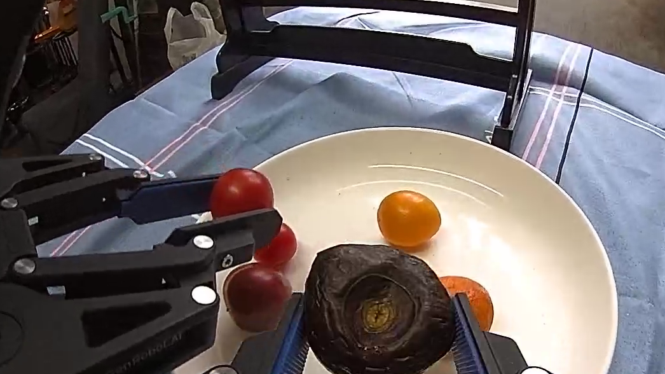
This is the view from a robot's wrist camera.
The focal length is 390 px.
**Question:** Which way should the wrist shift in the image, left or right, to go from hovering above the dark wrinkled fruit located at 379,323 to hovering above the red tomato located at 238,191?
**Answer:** Left.

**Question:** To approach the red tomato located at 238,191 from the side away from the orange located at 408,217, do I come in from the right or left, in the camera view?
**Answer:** Left.

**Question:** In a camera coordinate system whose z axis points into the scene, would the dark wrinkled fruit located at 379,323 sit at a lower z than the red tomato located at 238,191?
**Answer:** Yes.

